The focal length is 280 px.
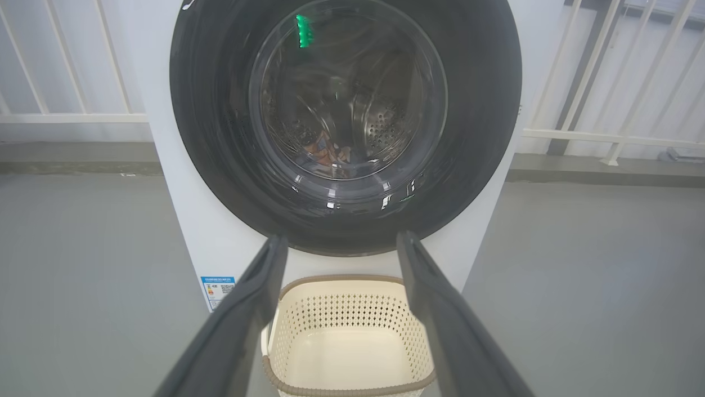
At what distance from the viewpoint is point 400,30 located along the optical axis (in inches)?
14.07

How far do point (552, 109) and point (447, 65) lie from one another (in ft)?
4.451

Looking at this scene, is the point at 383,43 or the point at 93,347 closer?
the point at 383,43

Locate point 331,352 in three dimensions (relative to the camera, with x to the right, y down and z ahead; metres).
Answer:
(-0.044, 0.317, 0.564)

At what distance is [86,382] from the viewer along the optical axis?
0.473 meters

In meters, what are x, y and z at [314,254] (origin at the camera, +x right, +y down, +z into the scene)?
(-0.075, 0.111, 0.538)

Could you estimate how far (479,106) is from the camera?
379mm

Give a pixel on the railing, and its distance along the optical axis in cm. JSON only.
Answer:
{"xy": [591, 67], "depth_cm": 124.0}

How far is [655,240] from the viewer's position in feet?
3.221

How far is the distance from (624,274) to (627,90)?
39.68 inches

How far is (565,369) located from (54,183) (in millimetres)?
1753

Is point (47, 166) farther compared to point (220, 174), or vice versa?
point (47, 166)

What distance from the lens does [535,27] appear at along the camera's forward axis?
1.205 feet

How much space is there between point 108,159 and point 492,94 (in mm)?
1354

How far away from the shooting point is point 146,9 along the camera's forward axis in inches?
12.38

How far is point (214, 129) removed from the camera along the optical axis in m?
0.379

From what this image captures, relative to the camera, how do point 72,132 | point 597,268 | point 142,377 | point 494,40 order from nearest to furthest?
point 494,40
point 142,377
point 597,268
point 72,132

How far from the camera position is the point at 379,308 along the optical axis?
589 mm
